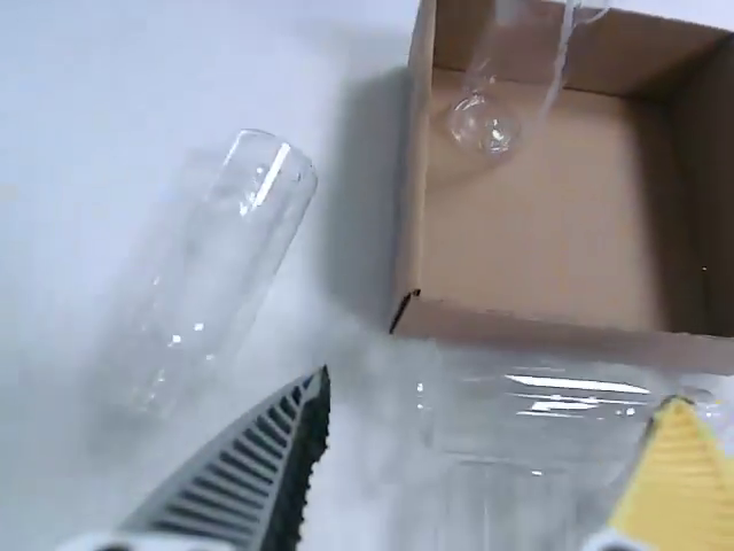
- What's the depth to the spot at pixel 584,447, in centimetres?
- 21.5 centimetres
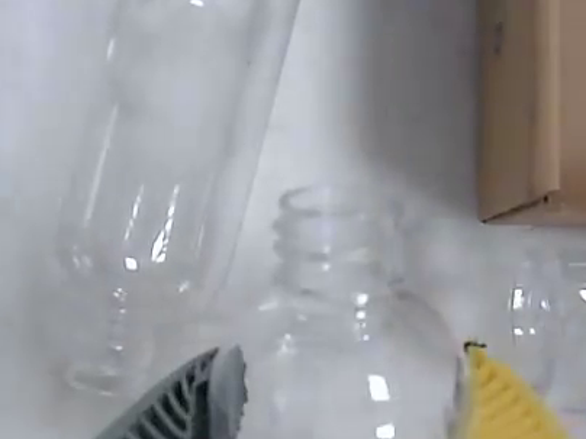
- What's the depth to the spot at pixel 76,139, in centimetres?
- 18.9 centimetres
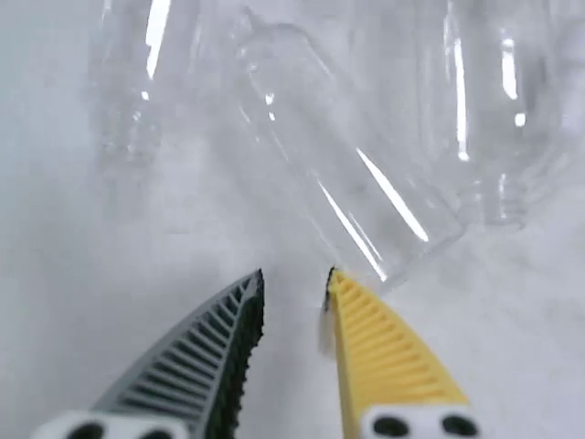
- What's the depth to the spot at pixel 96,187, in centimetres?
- 18.5 centimetres
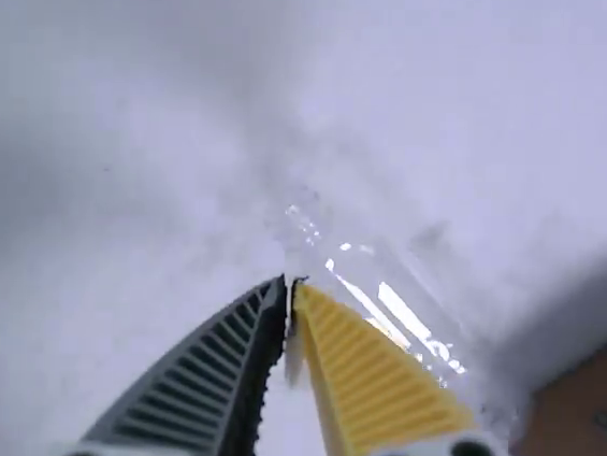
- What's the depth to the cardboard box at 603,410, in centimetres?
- 18.7 centimetres
